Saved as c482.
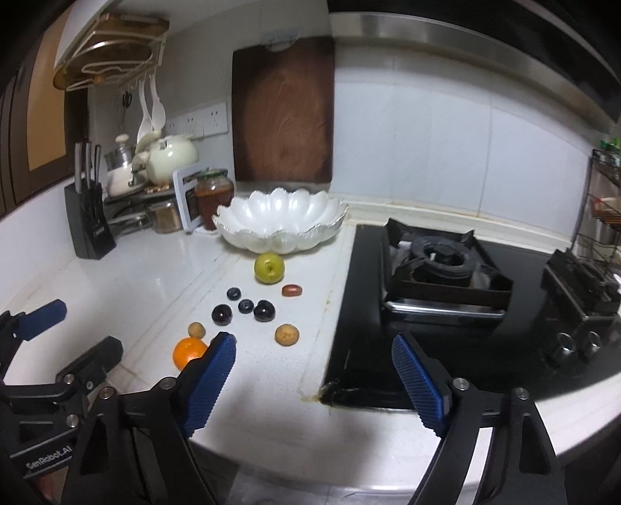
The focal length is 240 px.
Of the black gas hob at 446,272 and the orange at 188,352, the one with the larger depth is the black gas hob.
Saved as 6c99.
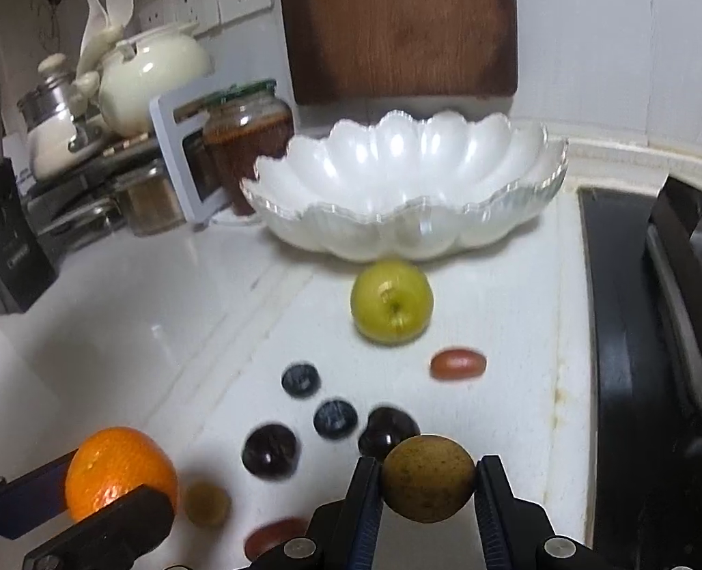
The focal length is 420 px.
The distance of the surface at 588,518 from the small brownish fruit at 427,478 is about 3.8 in.
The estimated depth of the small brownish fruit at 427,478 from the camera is 4.0 in.
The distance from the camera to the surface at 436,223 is 10.0 in.
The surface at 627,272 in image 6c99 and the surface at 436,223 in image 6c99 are 5.9 in apart.
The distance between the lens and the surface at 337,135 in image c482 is 20.4 in.
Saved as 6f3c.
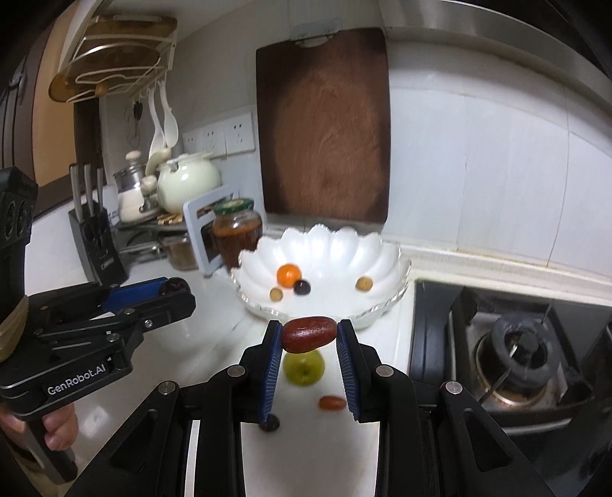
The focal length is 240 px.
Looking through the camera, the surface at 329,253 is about 19.1 in away.
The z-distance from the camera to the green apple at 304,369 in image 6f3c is 9.2 in.
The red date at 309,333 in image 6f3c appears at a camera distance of 4.6 in.
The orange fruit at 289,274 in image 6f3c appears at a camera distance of 15.7 in.
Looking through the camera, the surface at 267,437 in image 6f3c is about 7.5 in away.
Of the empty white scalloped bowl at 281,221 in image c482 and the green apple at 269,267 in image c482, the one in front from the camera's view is the green apple.
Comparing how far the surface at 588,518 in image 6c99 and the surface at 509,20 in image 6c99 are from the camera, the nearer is the surface at 588,518 in image 6c99.
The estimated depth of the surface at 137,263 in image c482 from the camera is 17.4 in.
